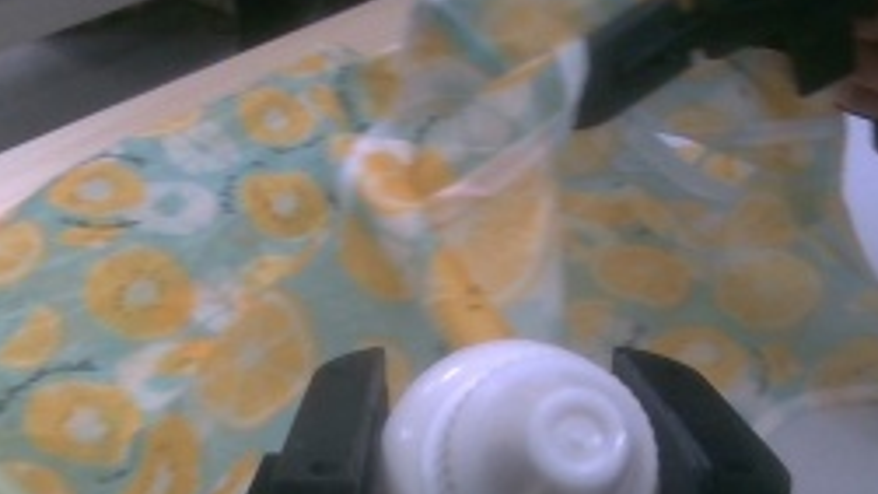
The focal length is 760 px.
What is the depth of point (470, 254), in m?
0.189
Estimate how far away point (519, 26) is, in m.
0.205
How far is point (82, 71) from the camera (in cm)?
182.4
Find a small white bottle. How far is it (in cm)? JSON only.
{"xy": [522, 457], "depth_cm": 7.2}
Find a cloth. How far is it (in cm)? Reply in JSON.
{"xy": [379, 204], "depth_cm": 19.2}
